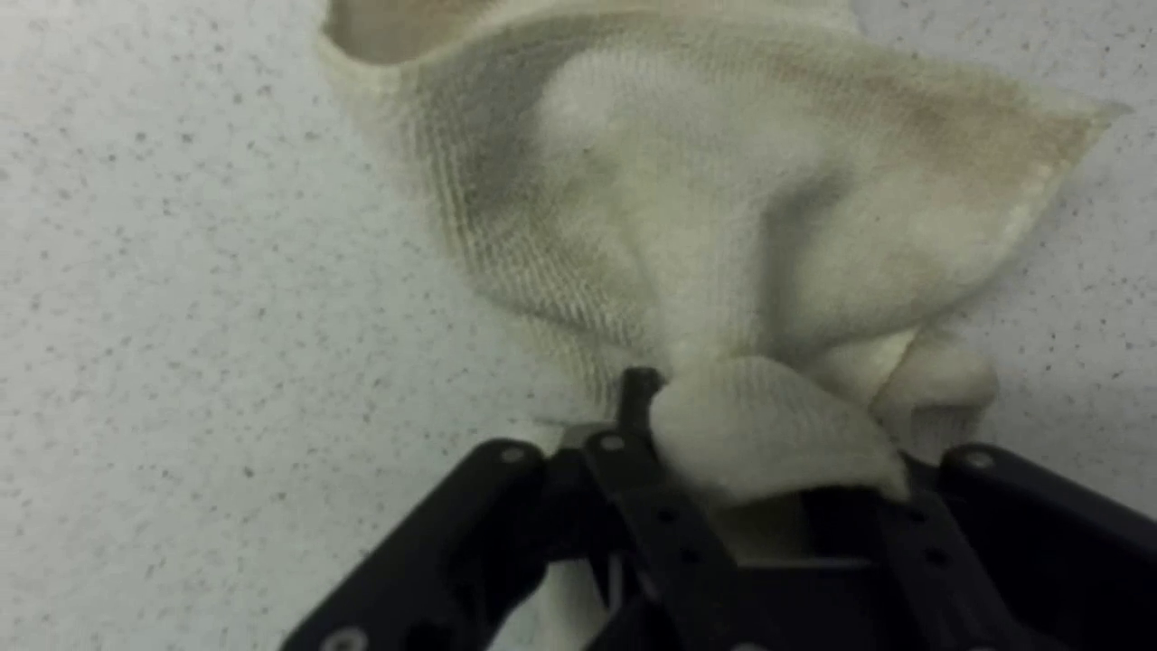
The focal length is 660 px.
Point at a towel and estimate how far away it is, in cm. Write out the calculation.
Pixel: (725, 188)
Edges: (330, 80), (936, 318)
Span in pixels = sqrt((936 - 330)**2 + (318 - 80)**2) = 651 px
Actual span ~ 15.3 cm
Depth = focal length * actual span / span in pixels = 660 * 15.3 / 651 = 15.5 cm
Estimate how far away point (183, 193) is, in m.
0.151
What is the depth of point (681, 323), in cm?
15.2
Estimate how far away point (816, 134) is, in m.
0.152
